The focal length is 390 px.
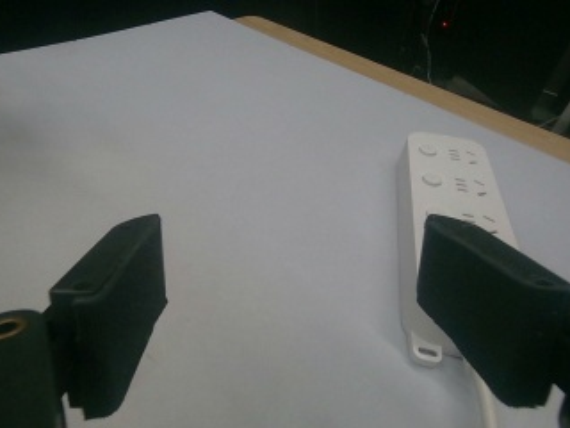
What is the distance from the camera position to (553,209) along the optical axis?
350 millimetres

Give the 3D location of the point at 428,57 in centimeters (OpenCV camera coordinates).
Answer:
(70.5, -77.5, 198.5)

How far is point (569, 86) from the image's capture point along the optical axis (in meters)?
1.62

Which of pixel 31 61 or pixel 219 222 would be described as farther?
pixel 31 61

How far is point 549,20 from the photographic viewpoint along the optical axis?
1.55 meters

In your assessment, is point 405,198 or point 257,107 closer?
point 405,198

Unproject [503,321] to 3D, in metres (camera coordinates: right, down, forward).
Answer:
(0.041, 0.021, 0.077)

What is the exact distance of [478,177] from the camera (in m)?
0.32

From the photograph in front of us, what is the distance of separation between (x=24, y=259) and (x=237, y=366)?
0.536 ft

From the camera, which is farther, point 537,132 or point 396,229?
point 537,132

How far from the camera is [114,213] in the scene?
11.40 inches

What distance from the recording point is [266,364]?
216mm

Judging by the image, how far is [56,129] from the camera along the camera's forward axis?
366mm

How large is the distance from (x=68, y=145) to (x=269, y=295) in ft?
0.81

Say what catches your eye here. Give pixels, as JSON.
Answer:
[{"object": "power strip", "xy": [451, 214]}]

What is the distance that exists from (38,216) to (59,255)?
0.05 meters

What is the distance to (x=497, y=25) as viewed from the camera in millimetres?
1760

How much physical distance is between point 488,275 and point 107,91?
456 mm
